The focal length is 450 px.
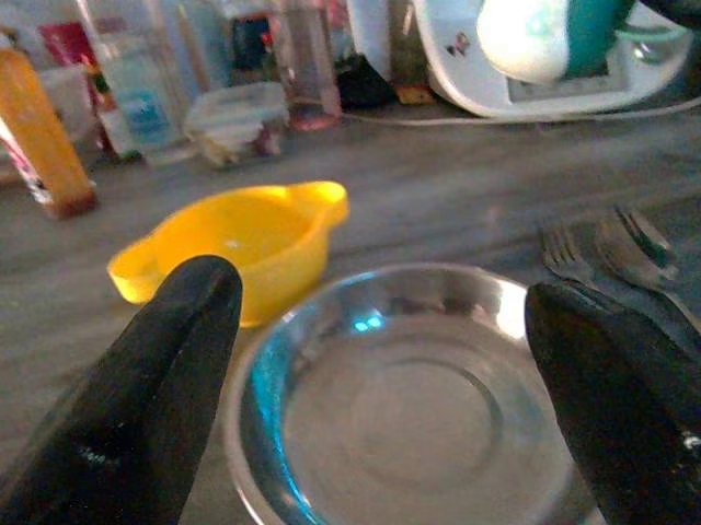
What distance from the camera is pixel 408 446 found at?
0.601 feet

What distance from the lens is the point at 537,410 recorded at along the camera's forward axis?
0.603 feet

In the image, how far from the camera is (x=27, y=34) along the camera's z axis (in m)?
0.589

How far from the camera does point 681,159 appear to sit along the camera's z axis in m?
0.369

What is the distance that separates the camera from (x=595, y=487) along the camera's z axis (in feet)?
0.243

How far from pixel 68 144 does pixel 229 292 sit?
0.432 m

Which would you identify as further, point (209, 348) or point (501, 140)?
point (501, 140)

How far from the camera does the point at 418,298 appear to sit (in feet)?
0.778

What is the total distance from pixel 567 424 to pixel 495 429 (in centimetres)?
11.1

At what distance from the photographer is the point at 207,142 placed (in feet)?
1.501

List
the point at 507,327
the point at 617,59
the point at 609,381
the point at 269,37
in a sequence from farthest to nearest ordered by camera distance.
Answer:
the point at 269,37 → the point at 617,59 → the point at 507,327 → the point at 609,381

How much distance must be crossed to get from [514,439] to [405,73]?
1.931ft

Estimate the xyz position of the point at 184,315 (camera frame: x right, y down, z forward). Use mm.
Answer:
(-27, 9, 72)

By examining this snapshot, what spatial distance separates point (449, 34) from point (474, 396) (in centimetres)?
41.4

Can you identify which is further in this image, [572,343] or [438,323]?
[438,323]

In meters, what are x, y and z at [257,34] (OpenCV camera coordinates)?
(-0.129, -0.312, 0.613)

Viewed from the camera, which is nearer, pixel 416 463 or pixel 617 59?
pixel 416 463

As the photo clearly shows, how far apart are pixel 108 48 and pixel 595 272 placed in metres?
0.515

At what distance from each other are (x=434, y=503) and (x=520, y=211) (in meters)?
0.230

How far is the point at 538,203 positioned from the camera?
336 mm

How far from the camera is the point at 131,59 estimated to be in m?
0.490

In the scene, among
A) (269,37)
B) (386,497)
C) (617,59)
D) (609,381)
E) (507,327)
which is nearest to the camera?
(609,381)

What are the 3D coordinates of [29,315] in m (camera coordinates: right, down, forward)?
(-0.224, 0.040, 0.306)
